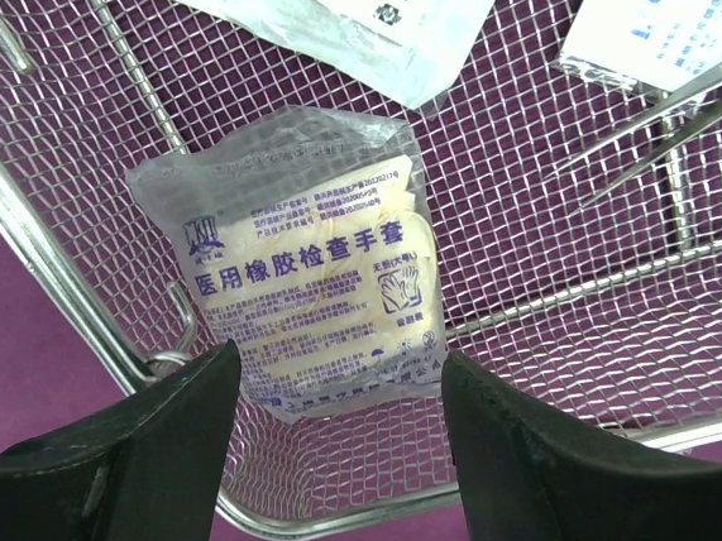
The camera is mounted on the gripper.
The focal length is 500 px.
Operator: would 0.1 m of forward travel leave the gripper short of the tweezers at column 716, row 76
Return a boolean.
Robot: false
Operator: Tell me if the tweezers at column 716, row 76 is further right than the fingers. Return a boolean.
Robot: true
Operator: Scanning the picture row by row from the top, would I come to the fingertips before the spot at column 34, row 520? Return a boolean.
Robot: true
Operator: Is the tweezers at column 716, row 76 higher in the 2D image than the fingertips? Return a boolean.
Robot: true
